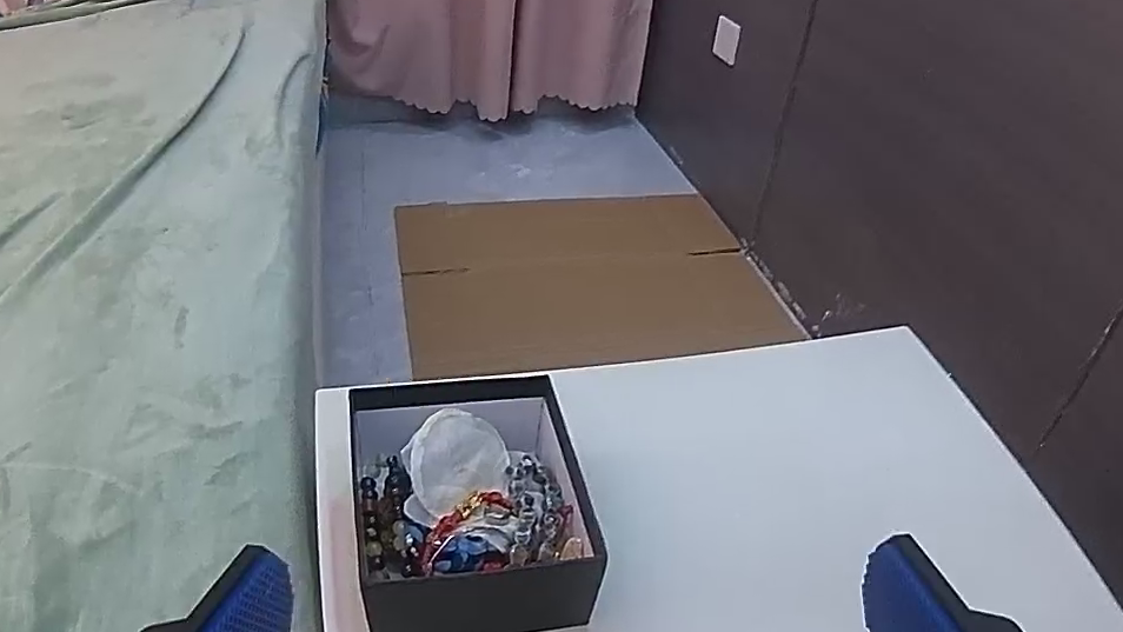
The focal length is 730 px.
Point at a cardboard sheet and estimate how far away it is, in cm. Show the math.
Position in the image: (510, 287)
Edge pixels: (403, 293), (752, 267)
Size in the image = sqrt((752 - 403)^2 + (293 - 267)^2) = 350 px
Actual size: about 67.8 cm
Distance from the camera = focal length * actual size / size in the image = 730 * 67.8 / 350 = 141.4 cm
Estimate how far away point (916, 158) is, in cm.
95.3
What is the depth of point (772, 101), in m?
1.294
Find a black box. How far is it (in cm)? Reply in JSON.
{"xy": [412, 611], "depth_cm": 28.7}
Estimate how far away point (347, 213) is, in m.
1.431
